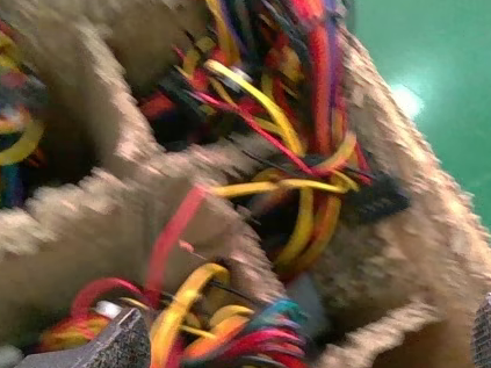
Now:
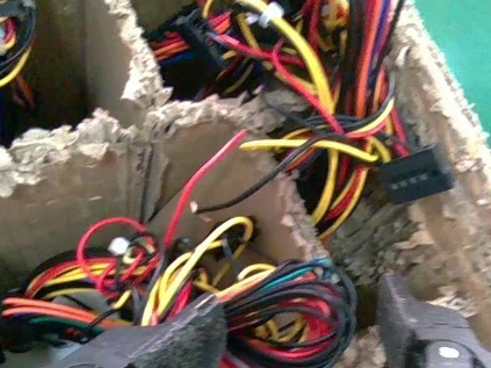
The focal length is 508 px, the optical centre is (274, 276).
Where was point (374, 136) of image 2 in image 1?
[337, 169]
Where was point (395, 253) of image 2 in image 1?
[373, 267]
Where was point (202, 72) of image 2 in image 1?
[187, 122]
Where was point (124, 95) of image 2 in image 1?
[117, 153]
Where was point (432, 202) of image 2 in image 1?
[396, 221]
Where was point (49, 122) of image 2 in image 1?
[60, 179]
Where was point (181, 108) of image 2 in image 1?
[166, 160]
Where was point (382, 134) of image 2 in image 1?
[345, 166]
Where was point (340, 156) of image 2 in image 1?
[312, 189]
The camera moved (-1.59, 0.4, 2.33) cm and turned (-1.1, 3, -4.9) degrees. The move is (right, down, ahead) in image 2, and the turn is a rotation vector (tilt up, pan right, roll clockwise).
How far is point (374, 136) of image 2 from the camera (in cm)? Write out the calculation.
Match in image 1: (337, 169)
Lens distortion: small
Corrected for the turn = (337, 169) rotated by (1.1, -3, 4.9) degrees = (320, 164)
Disparity in x = 320 - 374 = -54 px
Pixels from centre = 320 - 274 = 46 px
Depth = (focal length × move right - pixels from centre × move ahead) / disparity = (508 × (-1.59) - 46 × 2.33) / (-54) = (-807.72 - 107.18) / (-54) = -914.9 / (-54) = 16.9 cm
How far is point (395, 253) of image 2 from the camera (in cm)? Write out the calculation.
Match in image 1: (373, 267)
Lens distortion: small
Corrected for the turn = (373, 267) rotated by (1.1, -3, 4.9) degrees = (347, 265)
Disparity in x = 347 - 395 = -48 px
Pixels from centre = 347 - 274 = 73 px
Depth = (focal length × move right - pixels from centre × move ahead) / disparity = (508 × (-1.59) - 73 × 2.33) / (-48) = (-807.72 - 170.09) / (-48) = -977.81 / (-48) = 20.4 cm
